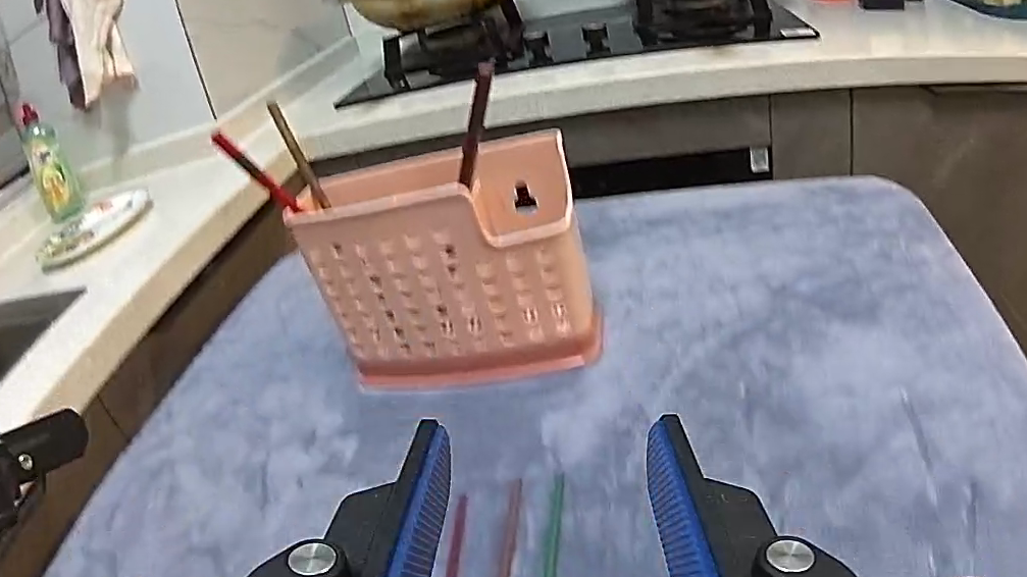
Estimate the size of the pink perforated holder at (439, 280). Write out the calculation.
Actual size: about 16.1 cm
Opposite edges: (418, 157), (467, 383)
Size in pixels = sqrt((467 - 418)^2 + (383 - 157)^2) = 231 px
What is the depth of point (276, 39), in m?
1.048
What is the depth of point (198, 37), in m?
0.828
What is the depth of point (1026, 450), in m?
0.273
